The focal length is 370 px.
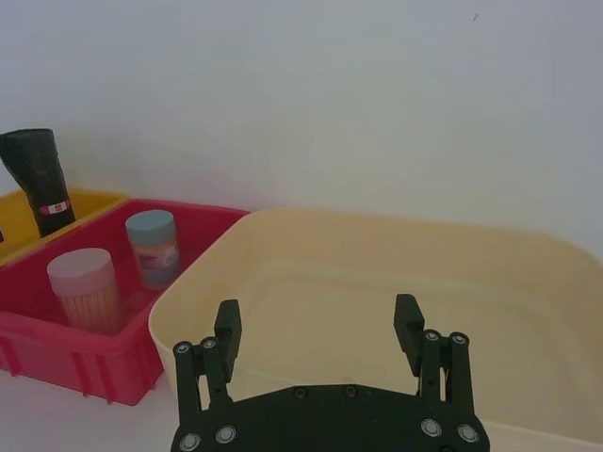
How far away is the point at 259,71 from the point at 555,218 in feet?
1.139

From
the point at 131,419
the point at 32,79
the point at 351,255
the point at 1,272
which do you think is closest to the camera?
the point at 131,419

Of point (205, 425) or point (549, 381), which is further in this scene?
point (549, 381)

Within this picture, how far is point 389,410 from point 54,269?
31.2cm

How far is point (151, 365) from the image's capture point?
29.2 centimetres

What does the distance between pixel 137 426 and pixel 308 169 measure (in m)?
0.296

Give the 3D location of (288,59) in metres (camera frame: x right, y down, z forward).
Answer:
(-0.014, -0.173, 0.385)

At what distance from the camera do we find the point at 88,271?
30.7cm

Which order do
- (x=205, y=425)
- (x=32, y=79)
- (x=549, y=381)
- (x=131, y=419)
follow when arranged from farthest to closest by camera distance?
(x=32, y=79) > (x=549, y=381) > (x=131, y=419) > (x=205, y=425)

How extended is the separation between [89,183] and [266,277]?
1.000 feet

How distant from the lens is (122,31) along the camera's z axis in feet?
1.384

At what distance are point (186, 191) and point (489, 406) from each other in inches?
16.01

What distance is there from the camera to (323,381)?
30.9 centimetres

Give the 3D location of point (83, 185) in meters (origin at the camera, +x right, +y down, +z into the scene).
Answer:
(-0.318, -0.060, 0.535)

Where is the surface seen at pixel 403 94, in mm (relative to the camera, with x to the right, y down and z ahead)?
(101, -131, 369)

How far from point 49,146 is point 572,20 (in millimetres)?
546

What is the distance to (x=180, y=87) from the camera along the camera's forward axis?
430mm

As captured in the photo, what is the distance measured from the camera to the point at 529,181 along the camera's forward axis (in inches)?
14.60

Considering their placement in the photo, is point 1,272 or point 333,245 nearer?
point 1,272

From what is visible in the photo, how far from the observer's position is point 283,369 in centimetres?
32.0

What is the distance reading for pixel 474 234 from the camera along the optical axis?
1.299ft

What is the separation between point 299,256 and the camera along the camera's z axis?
1.496ft
